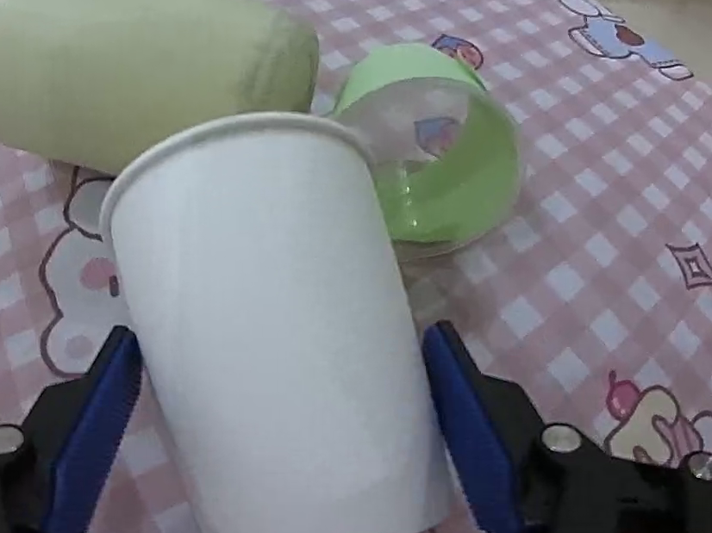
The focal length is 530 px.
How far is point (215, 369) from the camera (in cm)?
9.3
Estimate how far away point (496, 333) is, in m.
0.154
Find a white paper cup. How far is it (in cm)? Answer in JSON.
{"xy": [262, 288], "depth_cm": 9.7}
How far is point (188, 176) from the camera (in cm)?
10.6
